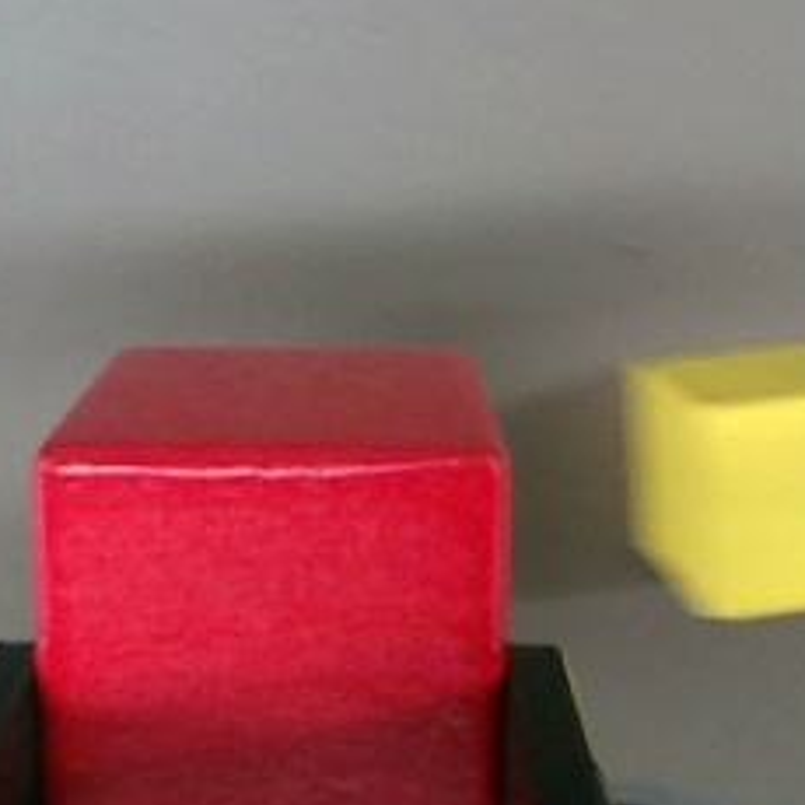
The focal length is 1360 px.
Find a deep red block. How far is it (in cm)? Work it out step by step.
Position in the image: (274, 572)
Edges: (36, 612), (505, 612)
Span in the image = 505 - 36 = 469 px
True span ≈ 4.8 cm
Distance from the camera = focal length * true span / span in the image = 1360 * 4.8 / 469 = 13.9 cm
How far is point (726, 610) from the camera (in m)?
0.29
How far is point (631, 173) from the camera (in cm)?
32.8
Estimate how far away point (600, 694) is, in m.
0.34
